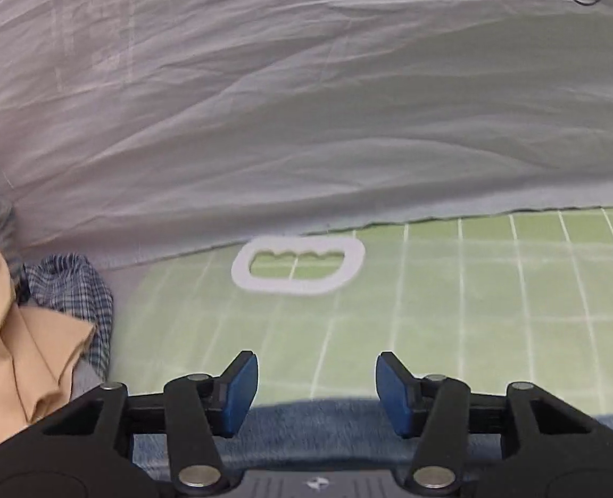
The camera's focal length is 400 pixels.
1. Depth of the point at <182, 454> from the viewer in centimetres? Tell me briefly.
The point at <182, 454> is at a depth of 6.5cm.
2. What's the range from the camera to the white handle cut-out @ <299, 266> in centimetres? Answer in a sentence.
Looking through the camera, the white handle cut-out @ <299, 266> is about 27.6cm away.
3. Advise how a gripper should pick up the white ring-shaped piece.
Close the jaws gently across one of its sides, with one finger in the opening and the other outside the rim.
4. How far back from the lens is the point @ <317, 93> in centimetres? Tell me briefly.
The camera sees the point @ <317, 93> at a depth of 24.3cm.
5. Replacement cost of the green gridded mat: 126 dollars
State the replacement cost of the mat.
126 dollars
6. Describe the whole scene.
A white, handle-shaped loop lies on a light green surface with white grid lines, with a grey sheet of fabric behind it. Beige and dark checked cloth is bunched at the left, and blue denim-like fabric runs along the bottom. A black gripper with two blue-tipped fingers is in the foreground.
